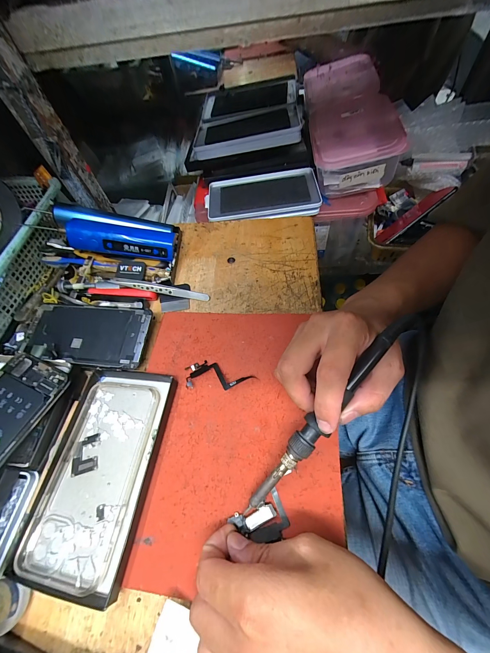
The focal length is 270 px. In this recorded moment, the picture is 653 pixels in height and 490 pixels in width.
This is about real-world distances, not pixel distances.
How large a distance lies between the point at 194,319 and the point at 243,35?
26.9cm

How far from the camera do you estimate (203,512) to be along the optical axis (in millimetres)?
226

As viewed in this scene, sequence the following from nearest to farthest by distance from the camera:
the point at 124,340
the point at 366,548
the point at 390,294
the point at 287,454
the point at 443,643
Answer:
the point at 443,643
the point at 287,454
the point at 390,294
the point at 124,340
the point at 366,548

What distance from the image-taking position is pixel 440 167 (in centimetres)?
48.8

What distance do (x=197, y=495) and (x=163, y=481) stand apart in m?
0.034

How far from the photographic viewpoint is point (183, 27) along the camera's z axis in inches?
9.07

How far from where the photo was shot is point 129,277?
0.348 meters

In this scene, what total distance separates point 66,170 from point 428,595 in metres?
0.641

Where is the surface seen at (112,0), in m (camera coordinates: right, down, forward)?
(-0.108, -0.266, 0.217)

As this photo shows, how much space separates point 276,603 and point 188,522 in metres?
0.107

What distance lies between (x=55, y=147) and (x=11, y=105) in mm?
43

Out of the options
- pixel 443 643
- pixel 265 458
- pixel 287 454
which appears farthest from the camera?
pixel 265 458

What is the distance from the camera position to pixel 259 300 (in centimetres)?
33.4

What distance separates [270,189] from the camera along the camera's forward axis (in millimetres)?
444

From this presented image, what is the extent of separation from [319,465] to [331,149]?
0.437m

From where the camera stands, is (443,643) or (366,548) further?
(366,548)

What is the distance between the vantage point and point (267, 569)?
0.156 m

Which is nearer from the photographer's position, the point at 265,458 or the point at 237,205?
the point at 265,458

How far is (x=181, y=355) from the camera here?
0.303m

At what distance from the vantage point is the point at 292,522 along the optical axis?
0.708 ft

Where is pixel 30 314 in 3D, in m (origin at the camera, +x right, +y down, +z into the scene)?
(-0.266, -0.015, 0.330)

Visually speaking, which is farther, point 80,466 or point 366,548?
point 366,548

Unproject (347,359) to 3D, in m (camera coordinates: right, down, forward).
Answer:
(0.074, 0.024, 0.191)
